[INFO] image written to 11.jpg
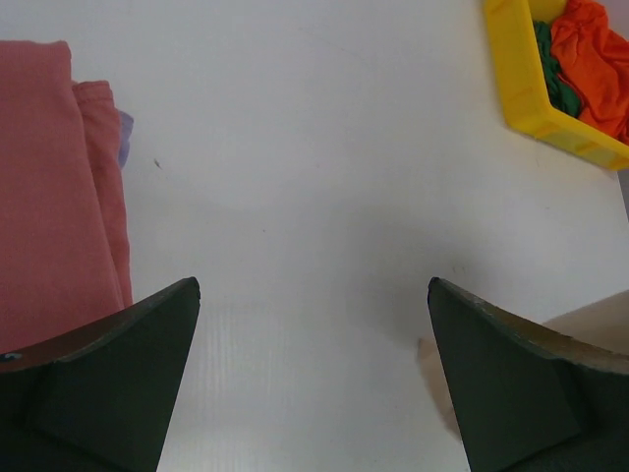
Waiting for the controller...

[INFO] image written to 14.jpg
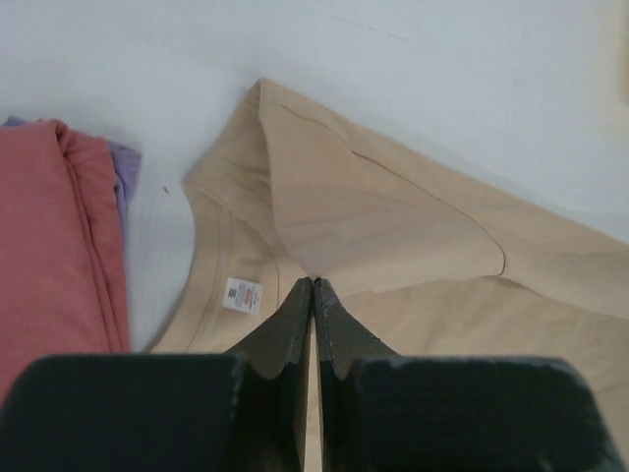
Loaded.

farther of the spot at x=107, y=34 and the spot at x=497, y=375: The spot at x=107, y=34.
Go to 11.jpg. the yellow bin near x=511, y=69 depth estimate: 0.531 metres.
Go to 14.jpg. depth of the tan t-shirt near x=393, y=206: 0.326 metres.
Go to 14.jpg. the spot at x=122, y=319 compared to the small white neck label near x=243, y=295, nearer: The spot at x=122, y=319.
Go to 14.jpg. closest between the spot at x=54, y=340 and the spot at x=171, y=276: The spot at x=54, y=340.
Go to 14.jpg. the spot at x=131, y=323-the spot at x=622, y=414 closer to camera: The spot at x=131, y=323.
